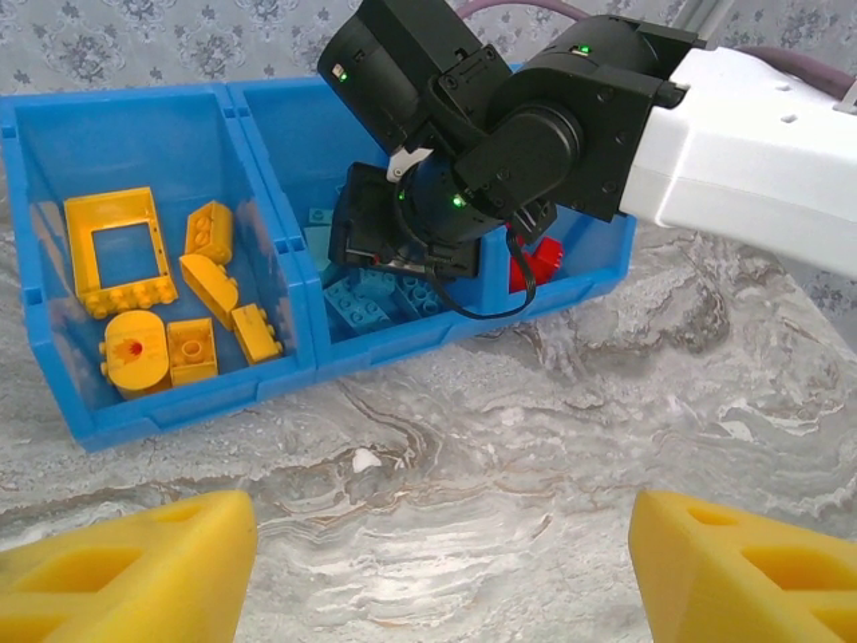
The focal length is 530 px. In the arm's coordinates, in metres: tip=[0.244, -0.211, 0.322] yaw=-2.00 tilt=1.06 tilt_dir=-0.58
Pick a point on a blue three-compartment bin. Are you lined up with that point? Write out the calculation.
Blue three-compartment bin: pixel (99, 141)
Going straight down, the gripper lands at: (321, 631)
Gap right in the picture: about -0.213 m
Gap up in the picture: about 0.315 m
Picture right, in the arm's axes = (cos(yaw), sin(yaw)) = (cos(-2.00), sin(-2.00)) = (-0.416, -0.909)
Picture up, in the arm's axes = (-sin(yaw), cos(yaw)) = (0.909, -0.416)
Move = gap right * picture right + gap up * picture up = -0.213 * (-0.416, -0.909) + 0.315 * (0.909, -0.416) = (0.375, 0.063) m
New position = tip + move = (0.244, -0.211) + (0.375, 0.063) = (0.619, -0.148) m
Distance to move = sqrt(0.375^2 + 0.063^2) = 0.380 m
Lined up (within 0.02 m)? 0.380 >= 0.02, so no
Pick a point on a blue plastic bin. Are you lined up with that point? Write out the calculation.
Blue plastic bin: pixel (174, 141)
Going straight down, the gripper lands at: (321, 631)
Gap right in the picture: about -0.164 m
Gap up in the picture: about 0.335 m
Picture right, in the arm's axes = (cos(yaw), sin(yaw)) = (cos(-2.00), sin(-2.00)) = (-0.416, -0.909)
Picture up, in the arm's axes = (-sin(yaw), cos(yaw)) = (0.909, -0.416)
Move = gap right * picture right + gap up * picture up = -0.164 * (-0.416, -0.909) + 0.335 * (0.909, -0.416) = (0.373, 0.010) m
New position = tip + move = (0.244, -0.211) + (0.373, 0.010) = (0.617, -0.201) m
Distance to move = sqrt(0.373^2 + 0.010^2) = 0.373 m
Lined up (within 0.02 m)? 0.373 >= 0.02, so no
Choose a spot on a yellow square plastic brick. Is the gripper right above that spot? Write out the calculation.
Yellow square plastic brick: pixel (189, 338)
Going straight down, the gripper lands at: (321, 631)
Gap right in the picture: about -0.125 m
Gap up in the picture: about 0.190 m
Picture right, in the arm's axes = (cos(yaw), sin(yaw)) = (cos(-2.00), sin(-2.00)) = (-0.416, -0.909)
Picture up, in the arm's axes = (-sin(yaw), cos(yaw)) = (0.909, -0.416)
Move = gap right * picture right + gap up * picture up = -0.125 * (-0.416, -0.909) + 0.190 * (0.909, -0.416) = (0.225, 0.035) m
New position = tip + move = (0.244, -0.211) + (0.225, 0.035) = (0.469, -0.176) m
Distance to move = sqrt(0.225^2 + 0.035^2) = 0.228 m
Lined up (within 0.02 m)? 0.228 >= 0.02, so no
